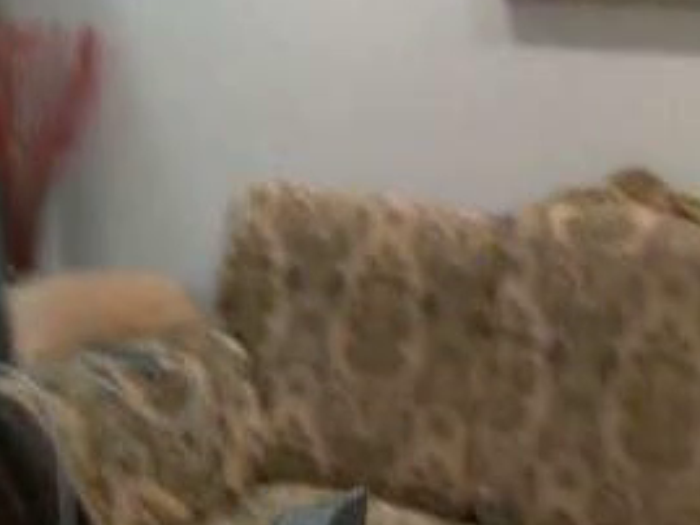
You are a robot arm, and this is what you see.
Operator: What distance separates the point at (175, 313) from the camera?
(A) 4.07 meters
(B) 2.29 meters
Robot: B
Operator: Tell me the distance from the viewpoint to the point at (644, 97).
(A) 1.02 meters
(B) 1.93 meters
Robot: B
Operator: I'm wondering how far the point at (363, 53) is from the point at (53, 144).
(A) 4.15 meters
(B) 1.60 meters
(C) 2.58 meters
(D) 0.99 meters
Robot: D
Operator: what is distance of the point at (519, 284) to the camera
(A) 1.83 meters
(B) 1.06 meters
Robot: A
